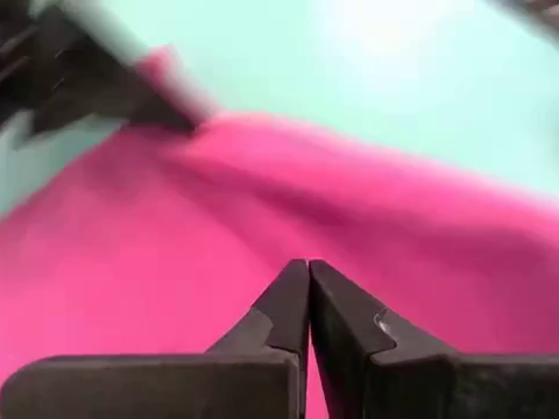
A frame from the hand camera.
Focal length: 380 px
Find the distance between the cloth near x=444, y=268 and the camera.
around 17.8 centimetres

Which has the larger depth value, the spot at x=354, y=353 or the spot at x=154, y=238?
the spot at x=154, y=238

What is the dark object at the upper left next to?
It is next to the pink cloth, at the cloth's upper edge.

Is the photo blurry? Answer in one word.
Yes

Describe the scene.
A bright pink cloth spreads across most of the view, with a pale greenish surface behind it. The gripper's dark jaws are at the bottom edge, and another dark, blurry object reaches in from the upper left. Much of the picture is out of focus.

